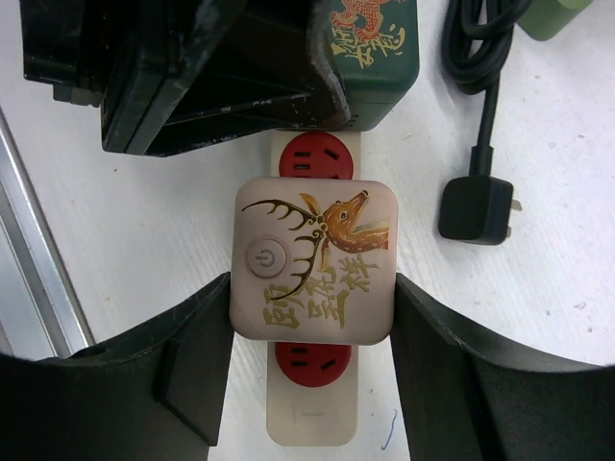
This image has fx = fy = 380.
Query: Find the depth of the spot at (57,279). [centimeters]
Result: ~21.0cm
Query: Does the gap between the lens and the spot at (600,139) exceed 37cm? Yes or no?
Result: no
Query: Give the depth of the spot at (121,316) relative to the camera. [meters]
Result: ~0.212m
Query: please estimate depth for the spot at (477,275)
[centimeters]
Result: ~22.0cm
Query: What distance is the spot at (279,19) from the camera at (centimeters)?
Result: ~6.8cm
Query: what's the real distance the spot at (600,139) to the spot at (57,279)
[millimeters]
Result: ~328mm
